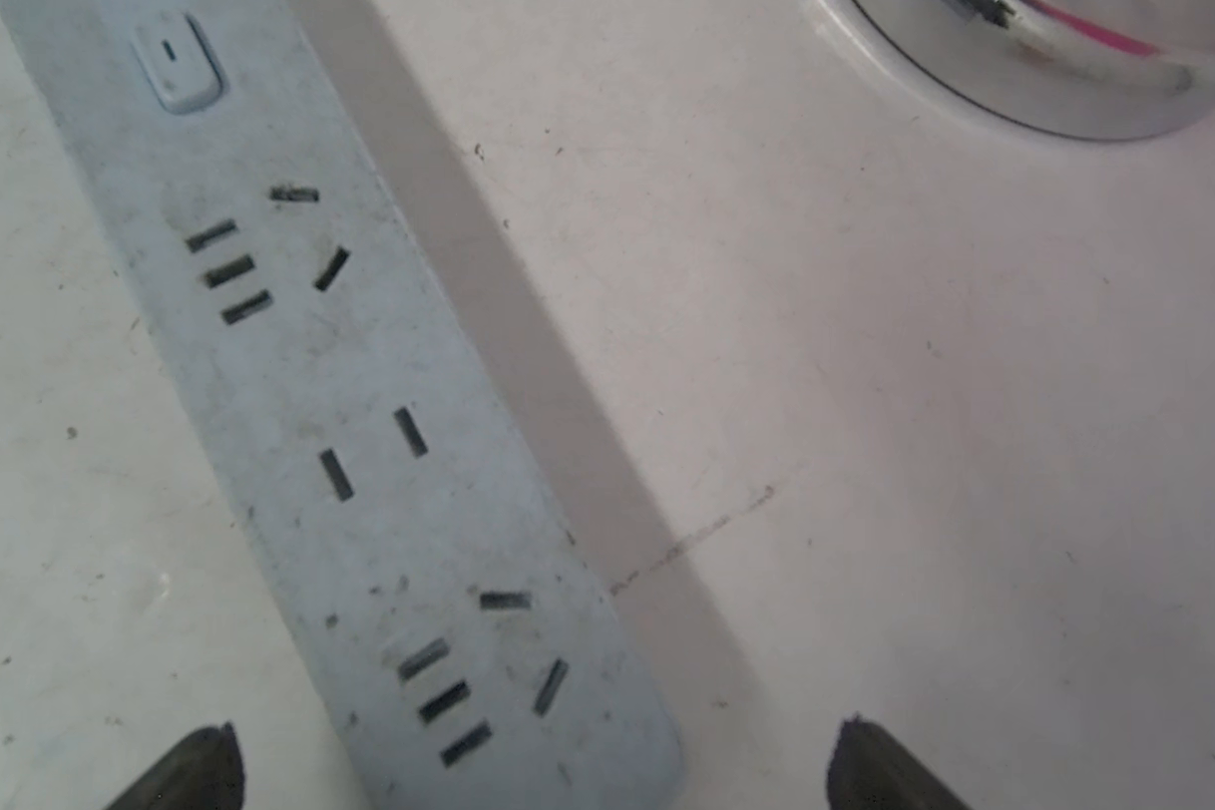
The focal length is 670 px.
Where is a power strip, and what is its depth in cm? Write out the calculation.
Pixel: (487, 688)
Opposite edges: (205, 450), (458, 326)
Span in pixels = sqrt((458 - 205)^2 + (450 - 326)^2) = 282 px
True span ≈ 4.1 cm
Depth = focal length * true span / span in pixels = 670 * 4.1 / 282 = 9.7 cm
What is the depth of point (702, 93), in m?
0.165
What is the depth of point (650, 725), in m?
0.099
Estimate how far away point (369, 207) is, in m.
0.109
